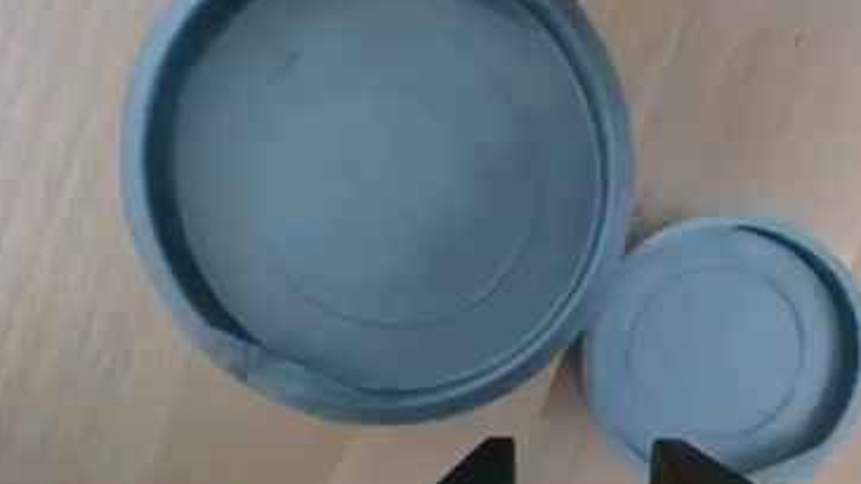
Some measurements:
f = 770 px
Input: A puck slides from the small can at (730, 350) horizontally toward the right border of the image. Will it go over the image's central vertical line?
Output: no
Input: Would a line sliding down from the top of the photo reach the small can at (730, 350) before the wide can at (369, 175)?
Output: no
Input: Which side of the wide can at (369, 175), left or right in the camera view, faces away from the small can at (730, 350)?
Output: left
